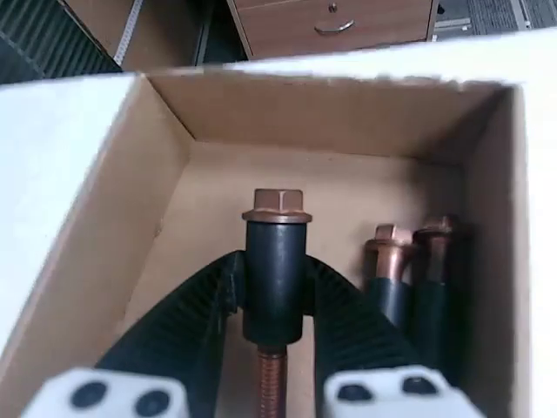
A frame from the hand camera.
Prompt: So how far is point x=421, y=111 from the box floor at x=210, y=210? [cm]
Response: 10.7 cm

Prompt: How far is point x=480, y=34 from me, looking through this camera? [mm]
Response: 1091 mm

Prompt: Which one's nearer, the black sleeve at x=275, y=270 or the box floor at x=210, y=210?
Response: the black sleeve

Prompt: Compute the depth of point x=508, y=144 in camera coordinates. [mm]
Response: 127 mm

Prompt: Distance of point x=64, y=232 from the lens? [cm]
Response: 14.9 cm

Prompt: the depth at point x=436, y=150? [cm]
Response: 17.3 cm

